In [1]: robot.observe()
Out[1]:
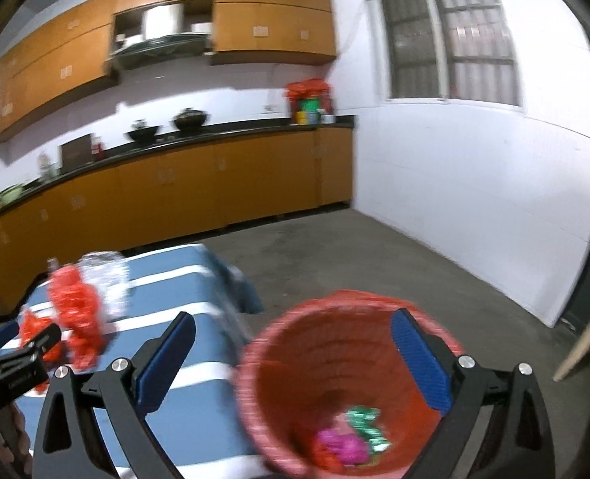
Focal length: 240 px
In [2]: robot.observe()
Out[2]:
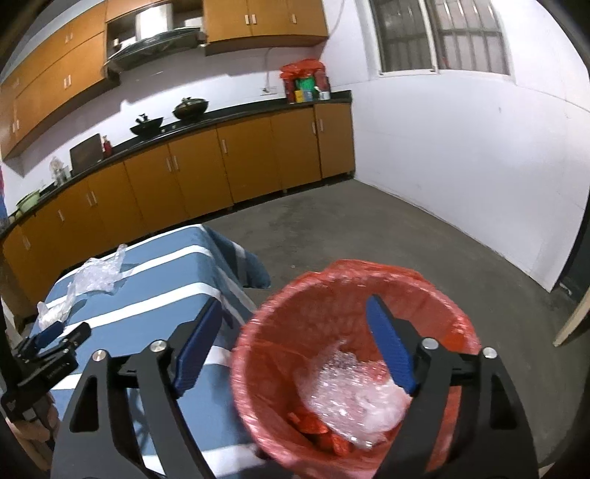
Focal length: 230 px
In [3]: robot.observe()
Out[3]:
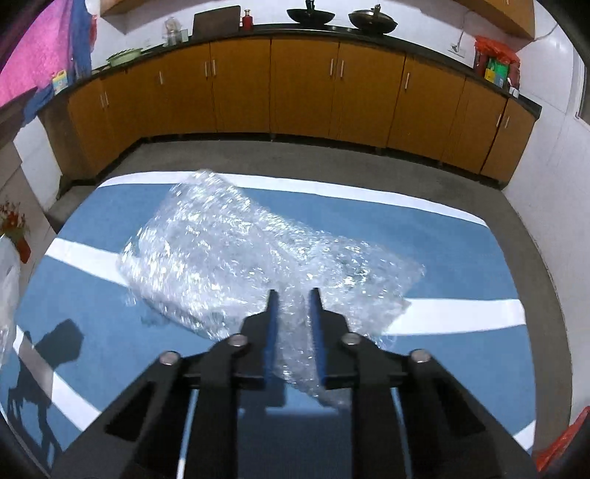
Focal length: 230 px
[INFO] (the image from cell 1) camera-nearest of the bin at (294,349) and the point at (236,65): the bin at (294,349)
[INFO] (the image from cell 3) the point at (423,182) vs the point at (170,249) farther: the point at (423,182)
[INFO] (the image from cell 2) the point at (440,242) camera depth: 1.10 metres
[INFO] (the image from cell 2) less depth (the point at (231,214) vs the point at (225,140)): the point at (225,140)
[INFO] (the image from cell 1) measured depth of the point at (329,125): 1.80 metres
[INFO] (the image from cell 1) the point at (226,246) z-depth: 1.63 metres
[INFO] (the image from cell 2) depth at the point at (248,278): 0.70 metres
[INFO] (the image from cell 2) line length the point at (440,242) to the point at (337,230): 0.62 metres
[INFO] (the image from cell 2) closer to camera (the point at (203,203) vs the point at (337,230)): the point at (337,230)
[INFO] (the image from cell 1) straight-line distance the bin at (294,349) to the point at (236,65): 2.34 metres
